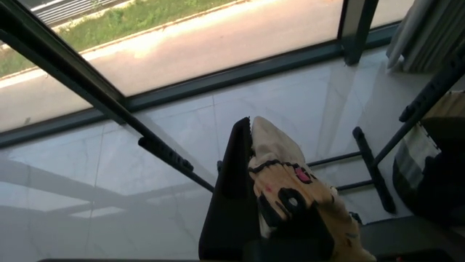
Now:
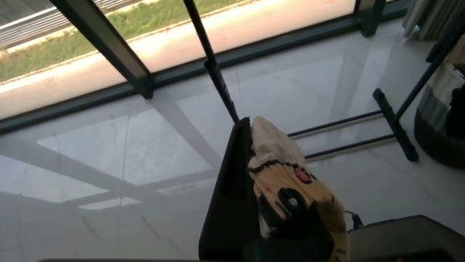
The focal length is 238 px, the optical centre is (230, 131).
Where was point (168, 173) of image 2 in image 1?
[138, 196]
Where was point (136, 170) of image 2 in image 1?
[109, 189]
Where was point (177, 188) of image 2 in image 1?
[144, 213]
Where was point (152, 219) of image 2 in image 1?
[117, 241]
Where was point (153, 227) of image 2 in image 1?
[117, 249]
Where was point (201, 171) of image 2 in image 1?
[169, 199]
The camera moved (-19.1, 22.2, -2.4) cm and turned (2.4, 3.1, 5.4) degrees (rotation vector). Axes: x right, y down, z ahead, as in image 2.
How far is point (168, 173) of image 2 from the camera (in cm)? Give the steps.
In image 1: (138, 196)
Lens distortion: small
Corrected for the turn = (138, 196) rotated by (-2.4, -3.1, -5.4) degrees = (129, 218)
Shift in y = 218 - 173 = 45 px
Pixels from centre = 218 - 131 = 87 px
Depth = (focal length * move down - pixels from centre * move ahead) / shift = (238 * 22.2 - 87 * (-2.4)) / 45 = (5283.6 - (-208.8)) / 45 = 5492.4 / 45 = 122.1 cm
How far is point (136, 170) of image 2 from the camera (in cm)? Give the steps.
In image 1: (109, 189)
Lens distortion: small
Corrected for the turn = (109, 189) rotated by (-2.4, -3.1, -5.4) degrees = (98, 214)
Shift in y = 214 - 170 = 44 px
Pixels from centre = 214 - 131 = 83 px
Depth = (focal length * move down - pixels from centre * move ahead) / shift = (238 * 22.2 - 83 * (-2.4)) / 44 = (5283.6 - (-199.2)) / 44 = 5482.8 / 44 = 124.6 cm
